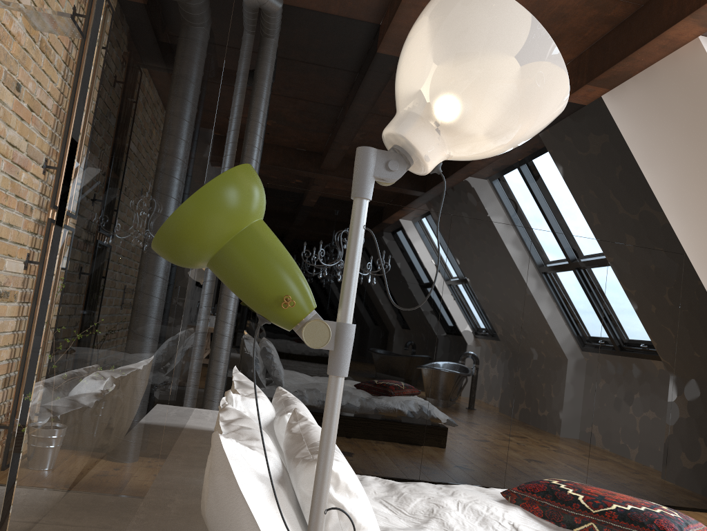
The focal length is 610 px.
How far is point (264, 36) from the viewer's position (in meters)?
4.29

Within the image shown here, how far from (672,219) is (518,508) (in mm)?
3331

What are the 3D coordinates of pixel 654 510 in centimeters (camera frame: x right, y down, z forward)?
(116, 95, 236)

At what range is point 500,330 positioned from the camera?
4671 mm

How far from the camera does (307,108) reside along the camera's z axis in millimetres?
4547

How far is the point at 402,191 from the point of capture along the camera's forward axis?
4.62 meters

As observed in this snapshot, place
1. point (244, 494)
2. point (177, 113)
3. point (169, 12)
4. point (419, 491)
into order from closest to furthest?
point (169, 12), point (244, 494), point (177, 113), point (419, 491)

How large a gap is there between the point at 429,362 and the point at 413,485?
1886 millimetres

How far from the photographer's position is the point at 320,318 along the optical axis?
34.0 inches

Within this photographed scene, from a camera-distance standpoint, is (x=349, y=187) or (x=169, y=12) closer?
(x=169, y=12)

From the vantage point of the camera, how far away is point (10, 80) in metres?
2.90

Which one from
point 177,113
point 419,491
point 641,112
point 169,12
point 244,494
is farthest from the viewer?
point 641,112

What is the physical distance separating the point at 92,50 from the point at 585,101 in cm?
478

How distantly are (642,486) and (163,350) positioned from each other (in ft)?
14.4

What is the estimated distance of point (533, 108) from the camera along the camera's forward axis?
2.79ft

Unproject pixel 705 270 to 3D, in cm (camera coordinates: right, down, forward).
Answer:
(280, 4, 488)

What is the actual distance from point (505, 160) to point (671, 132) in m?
1.19

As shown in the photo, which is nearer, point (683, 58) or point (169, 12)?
point (169, 12)

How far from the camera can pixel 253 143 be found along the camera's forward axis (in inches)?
166

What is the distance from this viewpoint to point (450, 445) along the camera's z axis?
4.54m

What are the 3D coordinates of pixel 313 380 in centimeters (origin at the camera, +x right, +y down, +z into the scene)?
(-29, 83, 441)

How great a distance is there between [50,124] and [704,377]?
507 centimetres

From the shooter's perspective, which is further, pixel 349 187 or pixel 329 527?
pixel 349 187
